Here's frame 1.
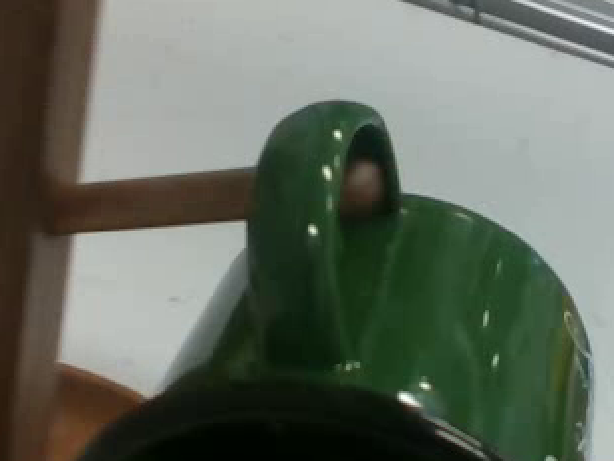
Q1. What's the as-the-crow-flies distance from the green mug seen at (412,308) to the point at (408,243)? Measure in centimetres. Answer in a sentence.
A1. That's roughly 1.9 cm.

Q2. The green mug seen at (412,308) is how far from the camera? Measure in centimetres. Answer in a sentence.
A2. Its depth is about 16.0 cm.

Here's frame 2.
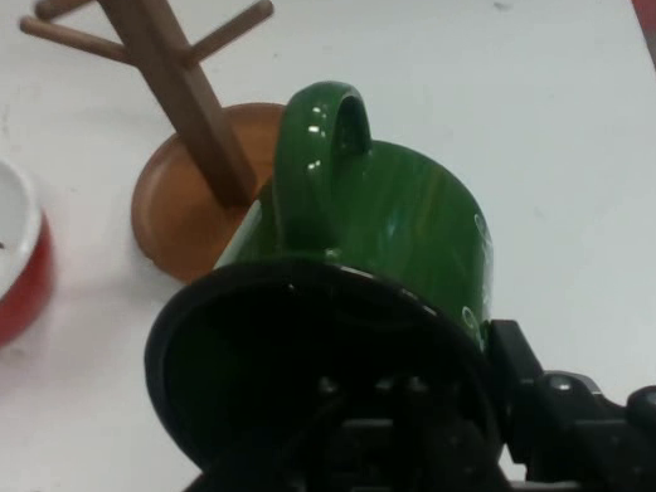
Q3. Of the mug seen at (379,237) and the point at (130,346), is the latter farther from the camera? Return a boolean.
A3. true

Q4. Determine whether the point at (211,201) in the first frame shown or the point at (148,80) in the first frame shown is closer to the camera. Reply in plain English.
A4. Going with the point at (211,201) in the first frame shown.

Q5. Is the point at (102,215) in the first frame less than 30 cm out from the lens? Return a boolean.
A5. true

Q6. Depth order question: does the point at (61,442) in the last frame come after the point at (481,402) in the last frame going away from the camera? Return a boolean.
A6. true

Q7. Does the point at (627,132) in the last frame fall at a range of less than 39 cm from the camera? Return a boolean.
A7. false

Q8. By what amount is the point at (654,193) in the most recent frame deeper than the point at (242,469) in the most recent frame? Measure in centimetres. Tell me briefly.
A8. Roughly 35.5 cm.

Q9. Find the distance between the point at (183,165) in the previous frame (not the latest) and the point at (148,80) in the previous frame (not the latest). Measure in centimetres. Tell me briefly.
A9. Approximately 6.2 cm.

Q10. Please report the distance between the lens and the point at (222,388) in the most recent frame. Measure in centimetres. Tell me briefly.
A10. About 18.2 cm from the camera.

